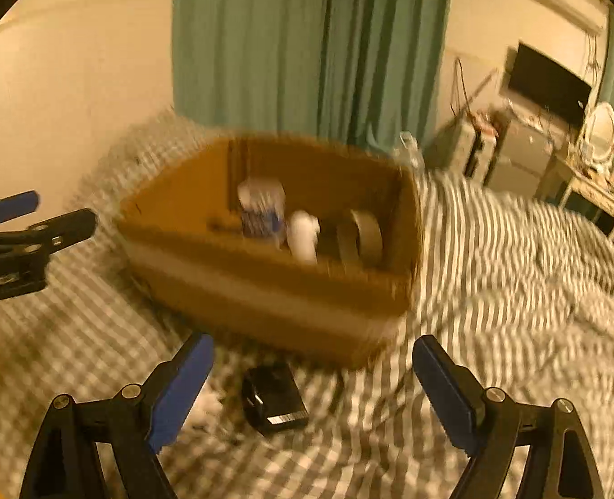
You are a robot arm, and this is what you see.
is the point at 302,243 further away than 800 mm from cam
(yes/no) no
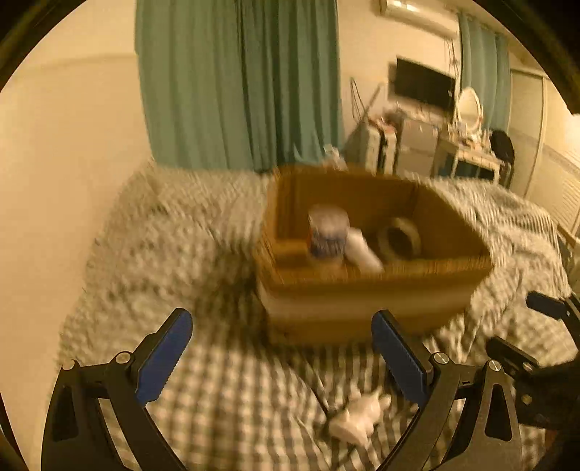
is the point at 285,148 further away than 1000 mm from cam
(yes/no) yes
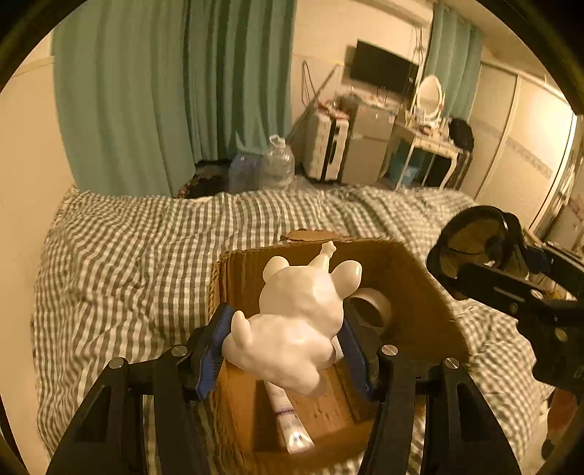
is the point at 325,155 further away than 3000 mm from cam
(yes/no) no
